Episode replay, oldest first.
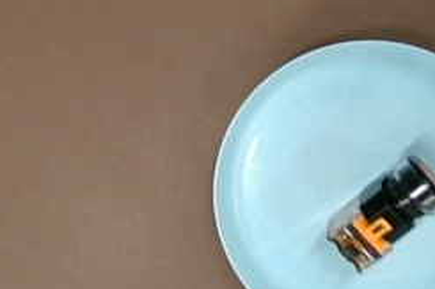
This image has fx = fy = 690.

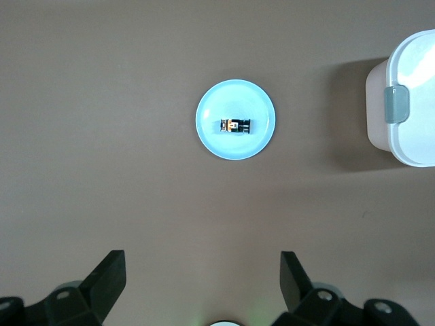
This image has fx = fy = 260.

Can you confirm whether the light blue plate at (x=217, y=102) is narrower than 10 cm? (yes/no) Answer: No.
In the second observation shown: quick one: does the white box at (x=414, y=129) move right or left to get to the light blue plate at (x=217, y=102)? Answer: Left.
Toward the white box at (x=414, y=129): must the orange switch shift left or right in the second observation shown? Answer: Right.
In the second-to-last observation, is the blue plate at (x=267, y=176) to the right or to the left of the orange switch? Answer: Left.
